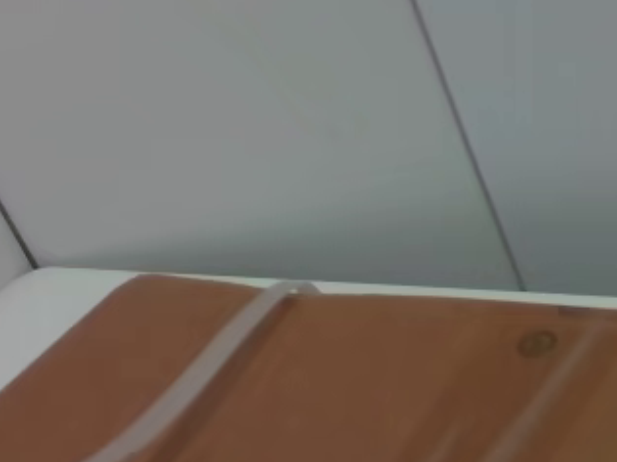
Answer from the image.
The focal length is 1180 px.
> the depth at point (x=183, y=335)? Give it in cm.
40.7 centimeters
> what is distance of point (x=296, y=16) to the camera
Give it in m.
0.655 meters
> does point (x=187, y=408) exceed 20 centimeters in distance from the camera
Yes
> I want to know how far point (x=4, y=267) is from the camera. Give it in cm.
99.6 centimeters
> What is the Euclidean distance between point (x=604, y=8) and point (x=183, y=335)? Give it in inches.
10.3 inches
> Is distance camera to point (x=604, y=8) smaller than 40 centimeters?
No
